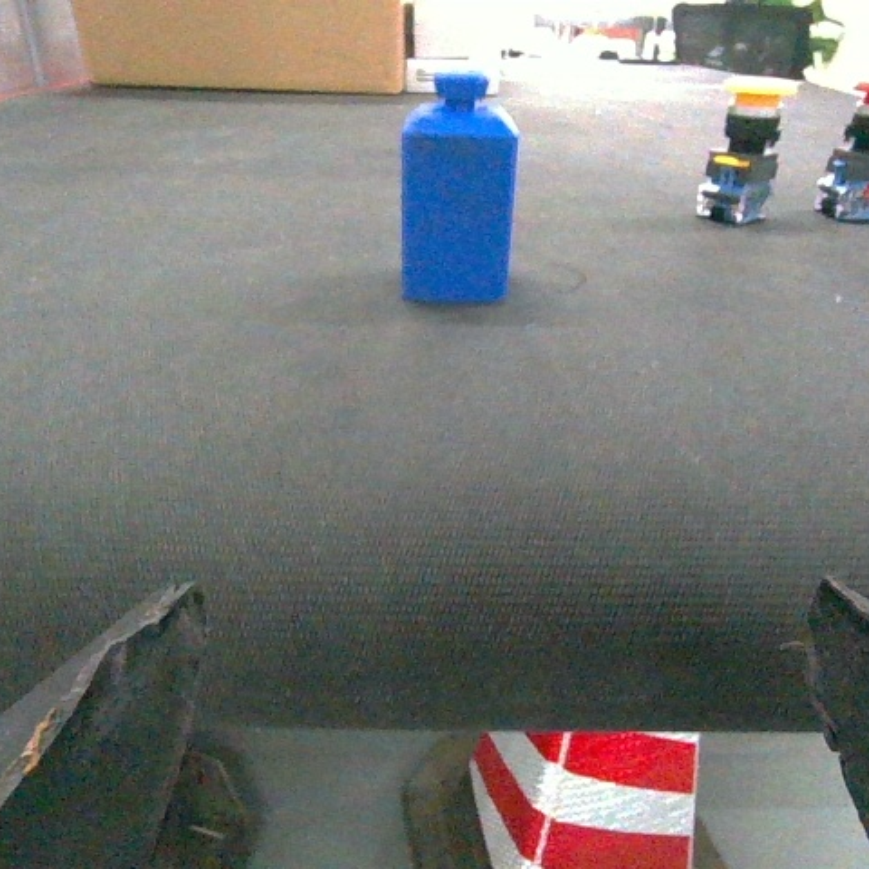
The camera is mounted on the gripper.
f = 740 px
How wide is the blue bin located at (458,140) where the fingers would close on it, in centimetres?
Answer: 4.4 centimetres
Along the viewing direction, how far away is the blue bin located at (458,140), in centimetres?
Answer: 27.9 centimetres
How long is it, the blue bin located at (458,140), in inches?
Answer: 3.5 inches
